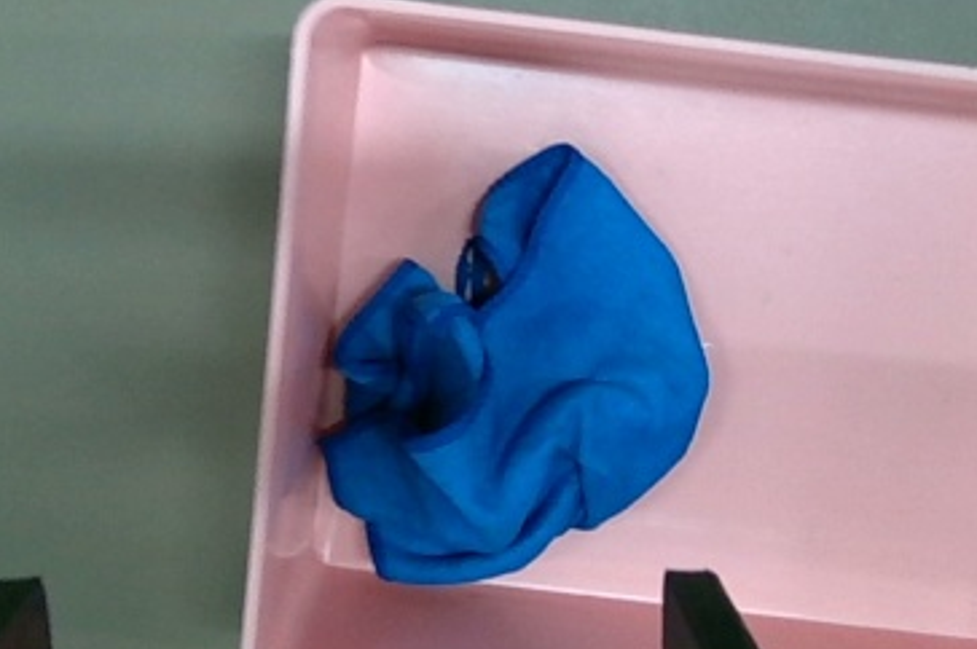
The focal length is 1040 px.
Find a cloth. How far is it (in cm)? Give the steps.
Location: (522, 403)
Opposite edges: (355, 514), (670, 254)
Apparent span = sqrt((670 - 355)^2 + (514 - 254)^2) = 408 px
Actual span: about 16.0 cm
Distance from the camera = focal length * actual span / apparent span = 1040 * 16.0 / 408 = 40.8 cm
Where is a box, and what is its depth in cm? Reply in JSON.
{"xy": [975, 478], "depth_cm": 42.2}
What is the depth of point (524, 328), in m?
0.40
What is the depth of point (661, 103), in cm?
40.2
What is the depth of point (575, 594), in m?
0.44
